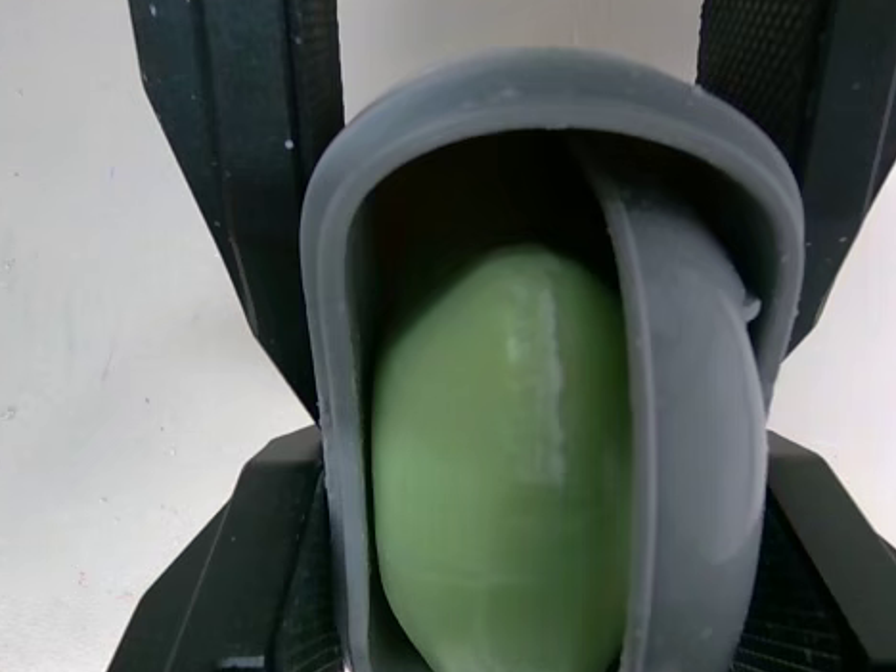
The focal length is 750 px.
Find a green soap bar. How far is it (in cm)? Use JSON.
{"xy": [502, 448], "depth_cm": 5.6}
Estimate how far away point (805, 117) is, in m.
0.065
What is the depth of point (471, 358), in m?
0.058
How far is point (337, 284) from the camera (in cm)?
6.1
